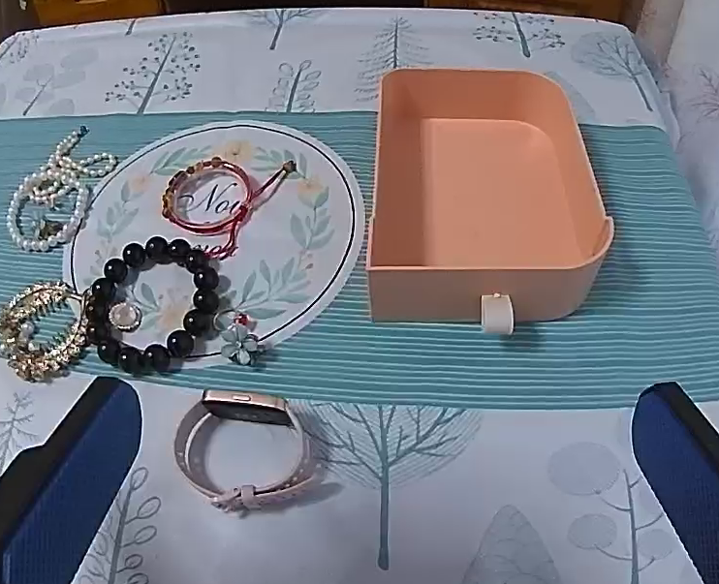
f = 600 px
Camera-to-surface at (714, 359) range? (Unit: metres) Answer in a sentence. In camera coordinates, the surface at (714, 359) has a depth of 0.320 m.
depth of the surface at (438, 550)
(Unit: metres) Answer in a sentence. The distance from the camera to the surface at (438, 550) is 0.264 m.
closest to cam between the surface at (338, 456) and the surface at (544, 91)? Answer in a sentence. In the comparison between the surface at (338, 456) and the surface at (544, 91), the closer to the camera is the surface at (338, 456).
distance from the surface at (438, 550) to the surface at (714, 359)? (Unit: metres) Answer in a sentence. The direct distance between the surface at (438, 550) and the surface at (714, 359) works out to 0.205 m.
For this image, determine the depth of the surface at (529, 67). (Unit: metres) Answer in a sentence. The image puts the surface at (529, 67) at a depth of 0.477 m.
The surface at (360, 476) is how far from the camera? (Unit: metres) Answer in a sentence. The camera sees the surface at (360, 476) at a depth of 0.284 m.
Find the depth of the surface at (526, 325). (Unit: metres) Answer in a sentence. From the look of it, the surface at (526, 325) is 0.334 m from the camera.
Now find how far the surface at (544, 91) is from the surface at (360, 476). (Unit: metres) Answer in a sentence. The straight-line distance between the surface at (360, 476) and the surface at (544, 91) is 0.298 m.
